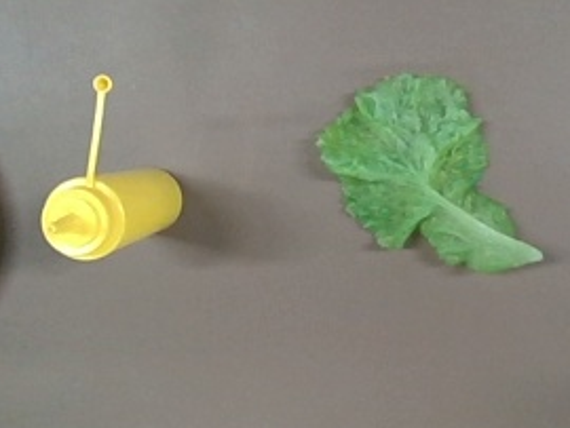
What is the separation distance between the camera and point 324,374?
24.08 inches

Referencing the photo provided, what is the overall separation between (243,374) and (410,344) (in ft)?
0.415

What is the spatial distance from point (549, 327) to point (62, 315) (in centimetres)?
36.3

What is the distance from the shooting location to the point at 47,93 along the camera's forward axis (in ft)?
2.018

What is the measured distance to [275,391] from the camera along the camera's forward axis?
617mm

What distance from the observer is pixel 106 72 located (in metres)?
0.608

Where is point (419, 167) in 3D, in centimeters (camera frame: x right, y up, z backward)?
(9.4, 3.3, -56.8)

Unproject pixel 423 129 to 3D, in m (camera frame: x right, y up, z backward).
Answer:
(0.098, 0.060, -0.571)

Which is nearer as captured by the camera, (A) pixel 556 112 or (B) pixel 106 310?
(A) pixel 556 112

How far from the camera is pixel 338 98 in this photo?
0.591 m

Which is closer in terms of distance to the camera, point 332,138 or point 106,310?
point 332,138

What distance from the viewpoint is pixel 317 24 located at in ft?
1.926

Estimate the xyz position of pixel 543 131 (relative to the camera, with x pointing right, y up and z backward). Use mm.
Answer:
(187, 60, -576)

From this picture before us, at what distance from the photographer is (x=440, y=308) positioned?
59.7 cm

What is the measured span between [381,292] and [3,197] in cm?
28.9

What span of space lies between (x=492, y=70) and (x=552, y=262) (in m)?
0.146

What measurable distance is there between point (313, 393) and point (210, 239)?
0.454 feet

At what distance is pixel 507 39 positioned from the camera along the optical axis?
572 millimetres

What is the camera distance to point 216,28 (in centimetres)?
59.6

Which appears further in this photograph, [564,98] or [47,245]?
[47,245]

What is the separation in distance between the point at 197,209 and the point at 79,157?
0.313ft
